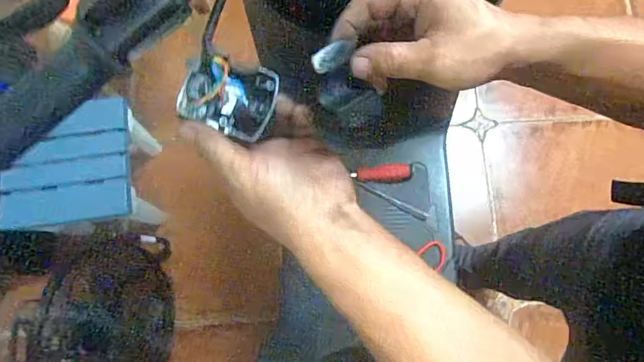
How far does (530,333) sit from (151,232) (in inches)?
38.05

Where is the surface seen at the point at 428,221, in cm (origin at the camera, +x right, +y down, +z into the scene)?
(20.9, 7.9, 91.3)

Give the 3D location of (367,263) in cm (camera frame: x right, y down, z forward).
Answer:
(2.8, 5.2, 29.2)

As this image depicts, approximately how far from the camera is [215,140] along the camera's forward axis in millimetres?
308

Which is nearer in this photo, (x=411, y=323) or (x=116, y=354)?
(x=411, y=323)

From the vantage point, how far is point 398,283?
0.947 ft

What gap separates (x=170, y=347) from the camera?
1.163 metres

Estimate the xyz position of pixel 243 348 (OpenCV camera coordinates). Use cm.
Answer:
(-20.1, 43.3, 121.6)

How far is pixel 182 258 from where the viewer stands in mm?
1246

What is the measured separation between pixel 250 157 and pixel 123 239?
0.991m

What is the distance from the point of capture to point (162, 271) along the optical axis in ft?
3.923

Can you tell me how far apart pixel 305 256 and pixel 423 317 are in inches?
3.28

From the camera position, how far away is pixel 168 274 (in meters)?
1.203

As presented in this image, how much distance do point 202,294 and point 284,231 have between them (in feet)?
3.258

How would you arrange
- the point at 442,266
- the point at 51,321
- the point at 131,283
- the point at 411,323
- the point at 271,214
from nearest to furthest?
the point at 411,323 < the point at 271,214 < the point at 442,266 < the point at 51,321 < the point at 131,283

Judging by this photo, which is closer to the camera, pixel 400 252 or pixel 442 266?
pixel 400 252

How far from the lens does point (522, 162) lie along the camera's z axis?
3.824ft

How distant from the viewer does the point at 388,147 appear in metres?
0.930

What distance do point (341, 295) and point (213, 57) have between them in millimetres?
178

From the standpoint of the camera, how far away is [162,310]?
1.164 metres

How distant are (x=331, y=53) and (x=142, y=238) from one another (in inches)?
38.86

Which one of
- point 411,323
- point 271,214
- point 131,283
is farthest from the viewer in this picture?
point 131,283

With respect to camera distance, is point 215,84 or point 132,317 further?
point 132,317
